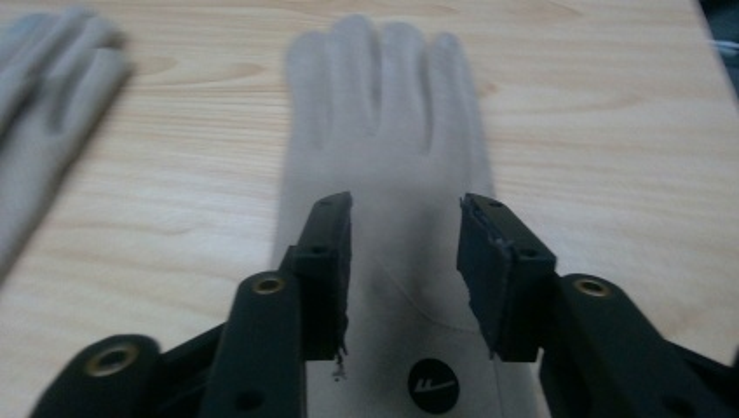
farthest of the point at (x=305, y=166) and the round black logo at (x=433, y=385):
point at (x=305, y=166)
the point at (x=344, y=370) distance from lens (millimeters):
100
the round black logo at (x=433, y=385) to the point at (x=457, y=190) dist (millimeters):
72
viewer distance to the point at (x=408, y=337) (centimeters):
11.0
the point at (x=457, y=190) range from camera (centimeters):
14.4
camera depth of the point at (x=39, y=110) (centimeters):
16.2
